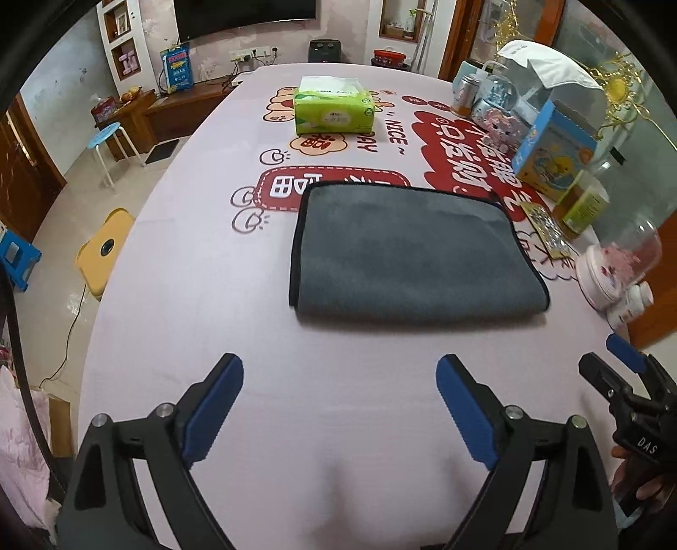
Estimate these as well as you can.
Taking depth into account, what's the distance between the point at (x=355, y=283) and the point at (x=336, y=197)? Report lengths in inches. -> Estimated: 5 in.
So how far is the point at (x=435, y=469) from the point at (x=496, y=412)? Report lengths in inches. -> Estimated: 7 in.
Distance between the point at (x=447, y=411) and the point at (x=336, y=69) please
Report lengths in inches. -> ~35 in
What's the depth of the point at (x=496, y=412) in this frame? Report lengths in inches. -> Roughly 3 in.
In this picture, how far from the camera is the point at (x=355, y=283)? Report lengths in inches. -> Its depth is about 9 in.
